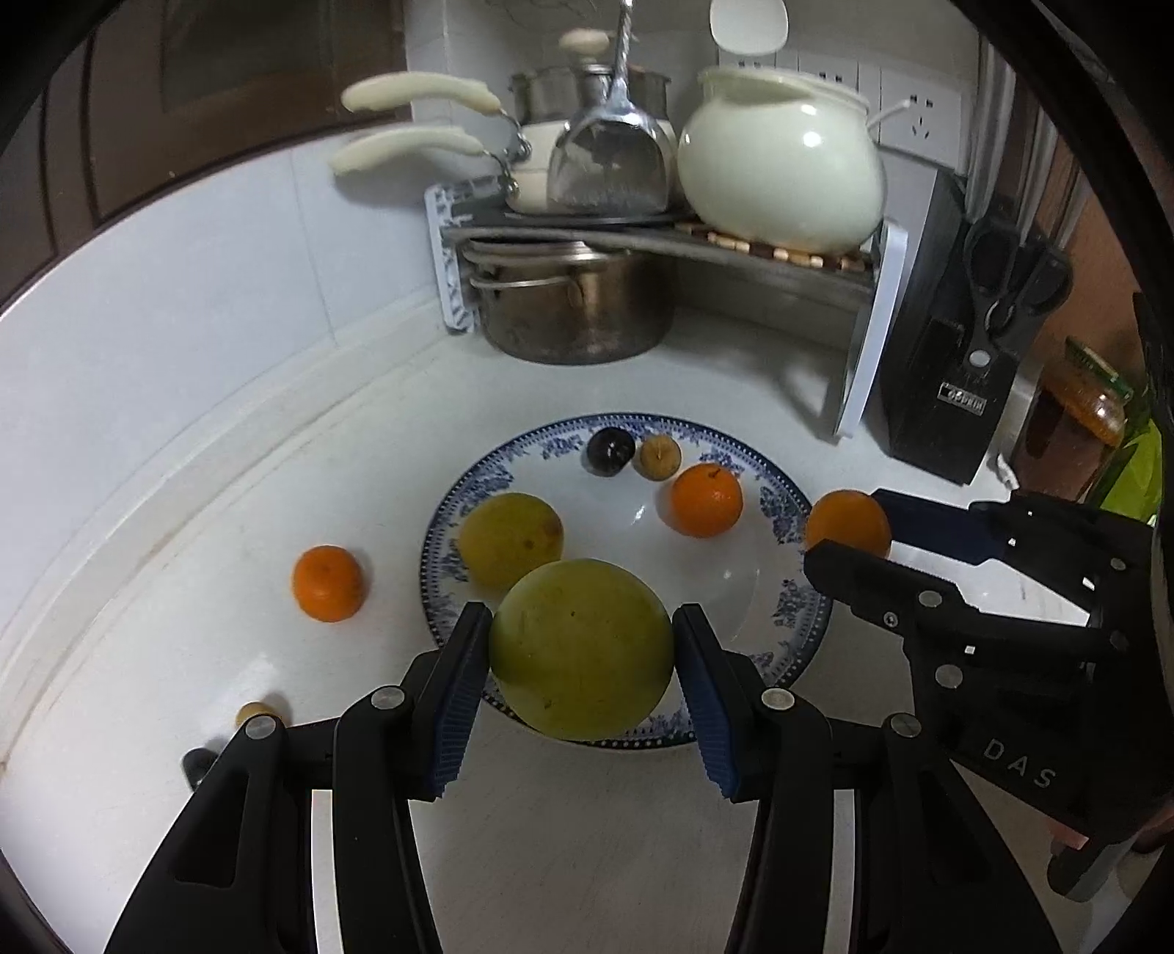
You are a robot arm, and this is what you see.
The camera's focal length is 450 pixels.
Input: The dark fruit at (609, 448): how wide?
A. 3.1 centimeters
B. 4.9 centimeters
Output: A.
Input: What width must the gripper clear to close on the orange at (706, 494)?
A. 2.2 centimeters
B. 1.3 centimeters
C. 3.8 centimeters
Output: C.
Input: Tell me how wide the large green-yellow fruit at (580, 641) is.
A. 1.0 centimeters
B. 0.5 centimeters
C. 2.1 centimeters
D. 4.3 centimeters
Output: D.
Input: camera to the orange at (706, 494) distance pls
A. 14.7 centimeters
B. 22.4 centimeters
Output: B.
